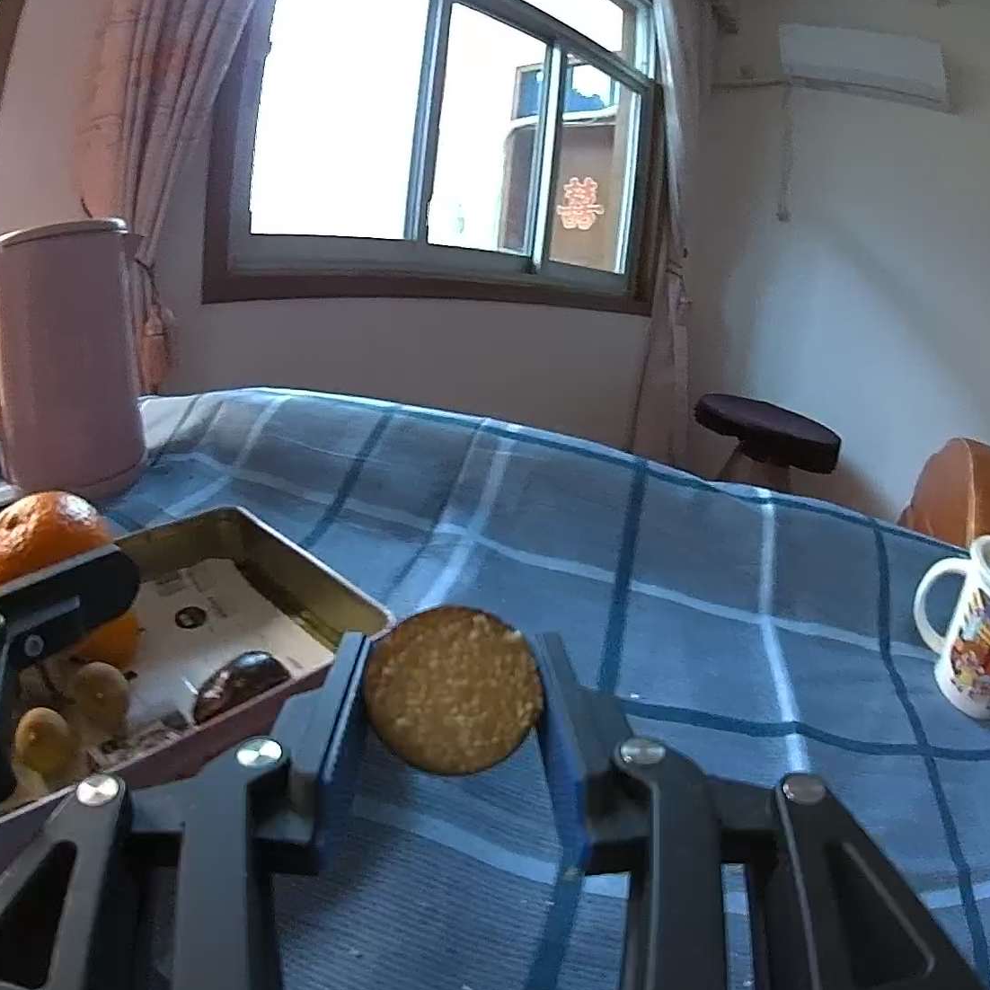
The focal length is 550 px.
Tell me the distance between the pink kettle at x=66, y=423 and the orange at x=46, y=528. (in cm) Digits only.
33
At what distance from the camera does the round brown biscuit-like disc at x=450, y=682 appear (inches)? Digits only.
4
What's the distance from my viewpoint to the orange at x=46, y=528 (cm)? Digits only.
11
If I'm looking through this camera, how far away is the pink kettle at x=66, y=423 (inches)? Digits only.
14
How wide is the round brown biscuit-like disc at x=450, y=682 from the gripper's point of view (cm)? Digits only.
3
